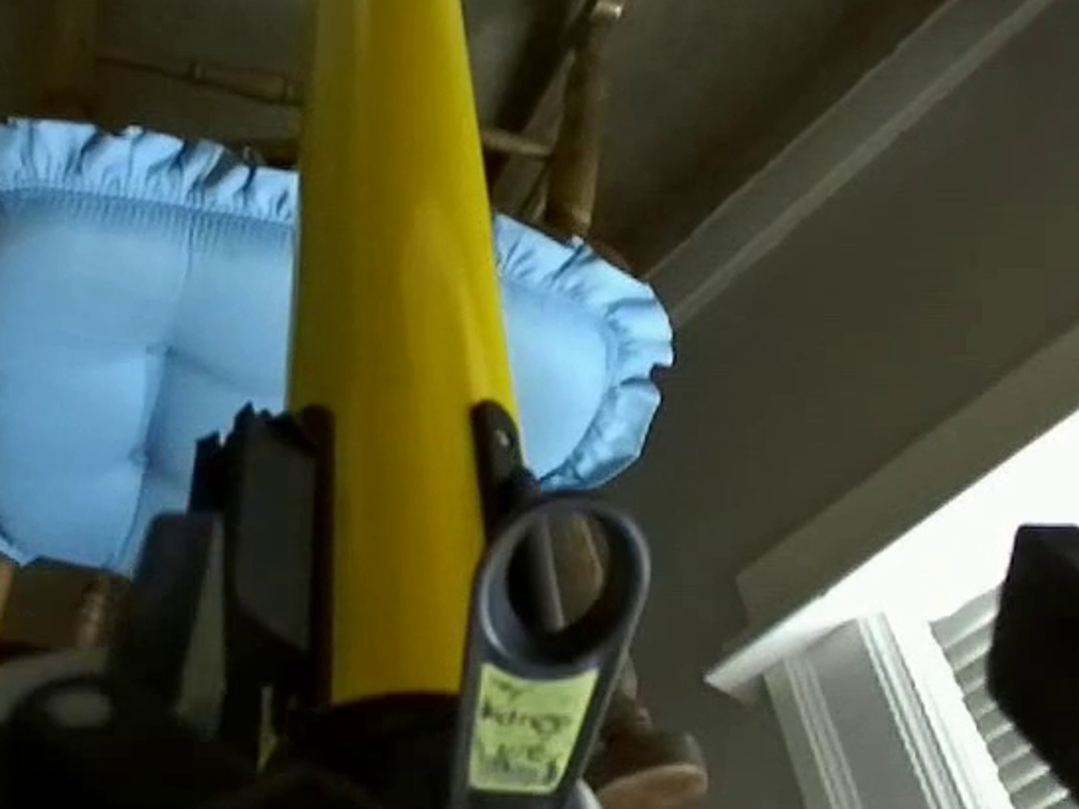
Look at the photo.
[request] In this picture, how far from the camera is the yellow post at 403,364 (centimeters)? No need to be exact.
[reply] Roughly 36 cm from the viewpoint.
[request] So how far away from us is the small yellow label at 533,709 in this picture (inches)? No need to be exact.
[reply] It's about 9 in away.
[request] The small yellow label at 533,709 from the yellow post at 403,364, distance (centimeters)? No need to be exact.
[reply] approx 16 cm
